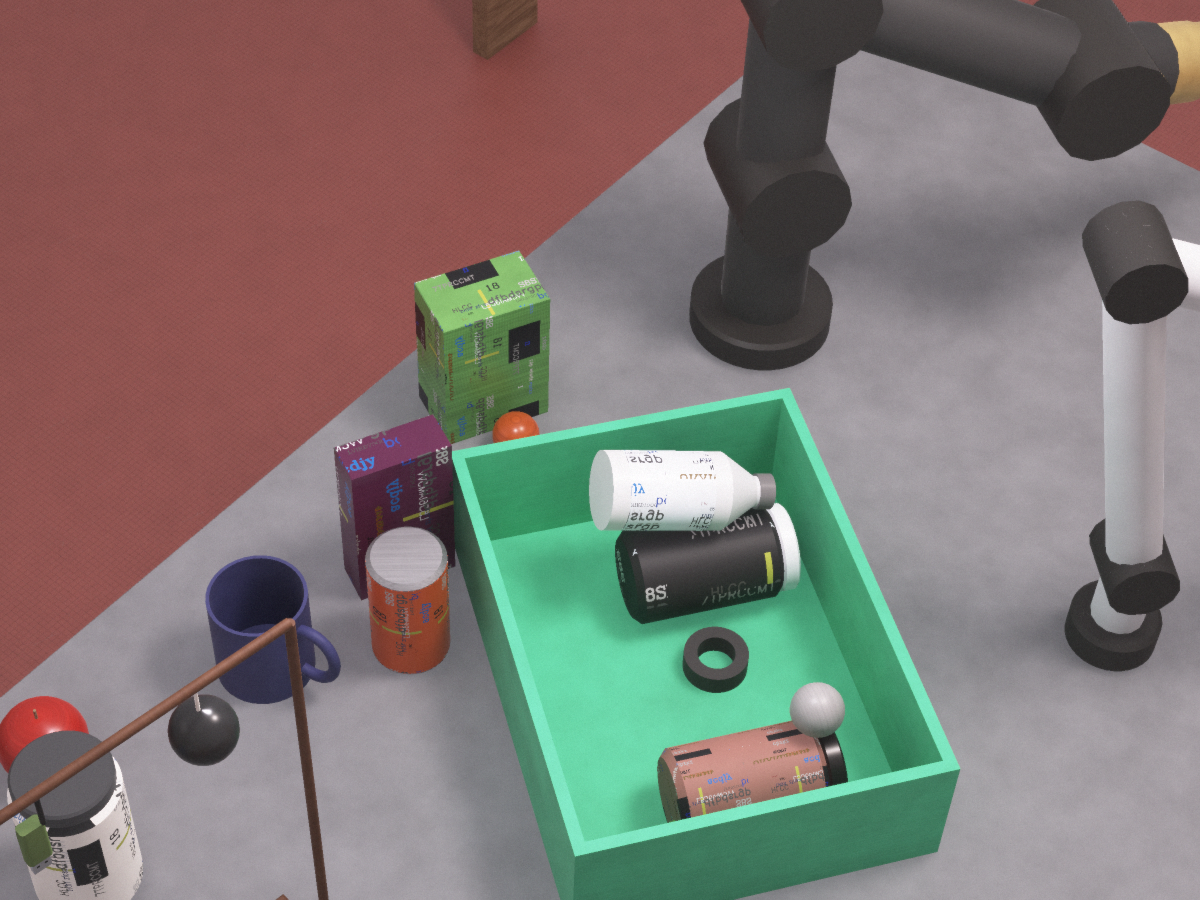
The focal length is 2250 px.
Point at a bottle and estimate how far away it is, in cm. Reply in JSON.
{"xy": [673, 490], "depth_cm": 182.4}
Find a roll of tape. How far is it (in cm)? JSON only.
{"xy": [713, 675], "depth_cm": 186.1}
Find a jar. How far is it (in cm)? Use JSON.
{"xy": [707, 566], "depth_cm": 186.9}
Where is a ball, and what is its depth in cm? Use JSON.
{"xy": [203, 730], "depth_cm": 133.1}
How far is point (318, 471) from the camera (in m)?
2.021
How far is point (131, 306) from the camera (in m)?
3.181
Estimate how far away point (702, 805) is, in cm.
172.1
